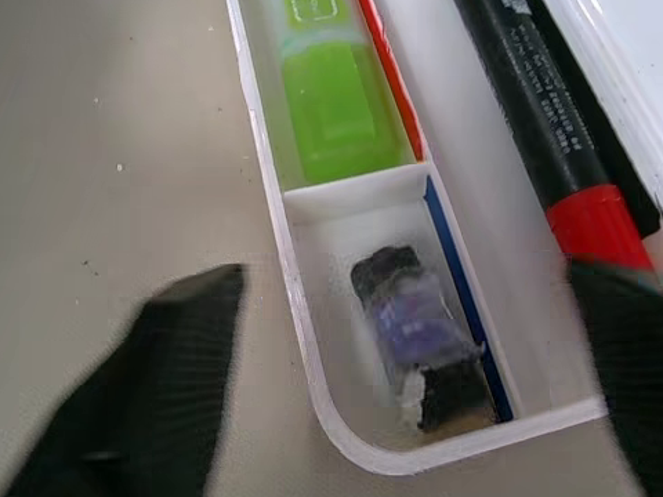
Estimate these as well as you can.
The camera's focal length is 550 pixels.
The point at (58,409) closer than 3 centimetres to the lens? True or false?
false

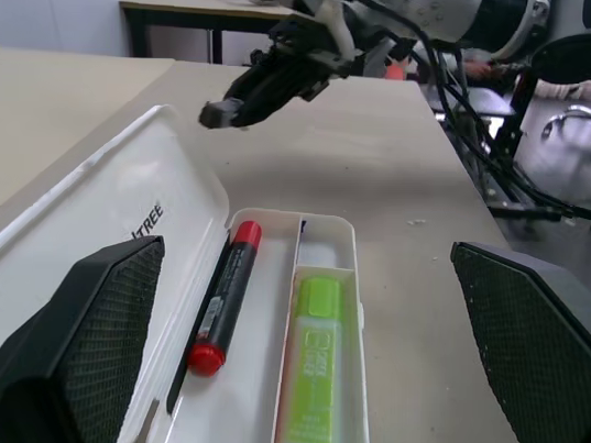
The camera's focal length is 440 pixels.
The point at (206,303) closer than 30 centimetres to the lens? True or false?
true

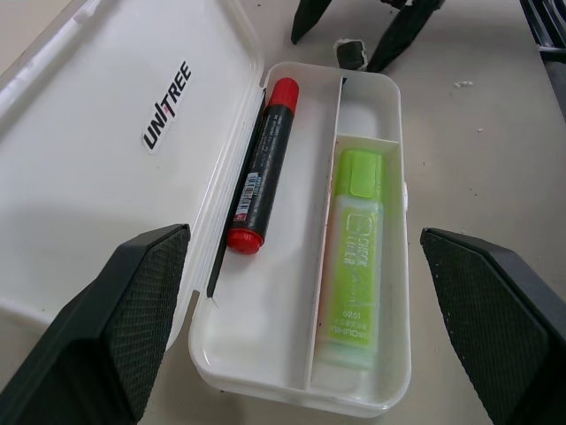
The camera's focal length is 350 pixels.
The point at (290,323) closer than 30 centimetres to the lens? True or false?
true

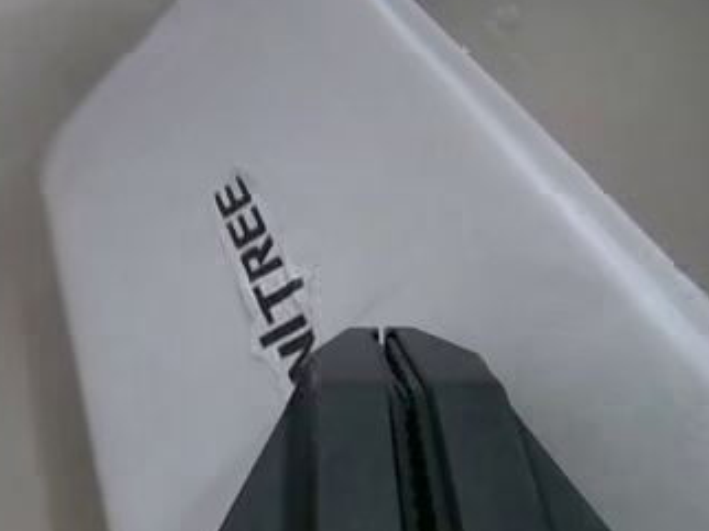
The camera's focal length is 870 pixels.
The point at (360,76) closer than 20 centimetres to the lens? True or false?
true

